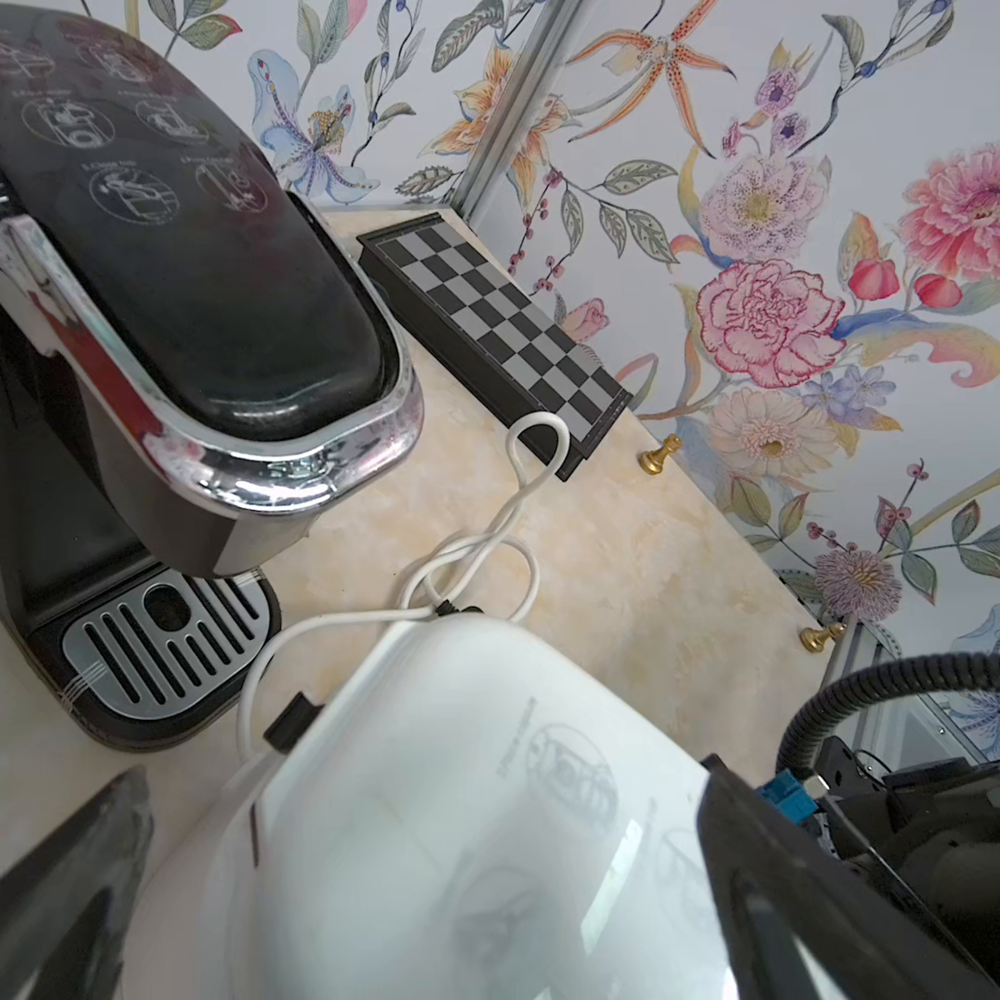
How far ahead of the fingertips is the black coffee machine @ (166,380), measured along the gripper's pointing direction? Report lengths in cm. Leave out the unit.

7.1

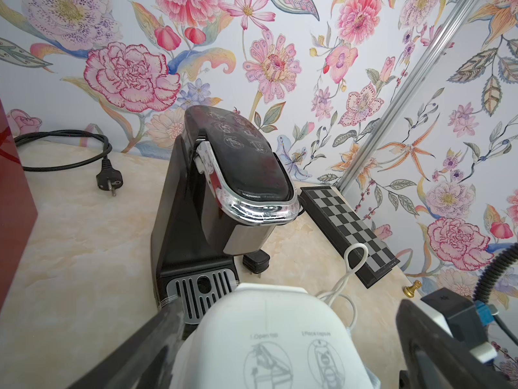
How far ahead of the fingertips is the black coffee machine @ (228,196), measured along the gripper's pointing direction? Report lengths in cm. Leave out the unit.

10.2

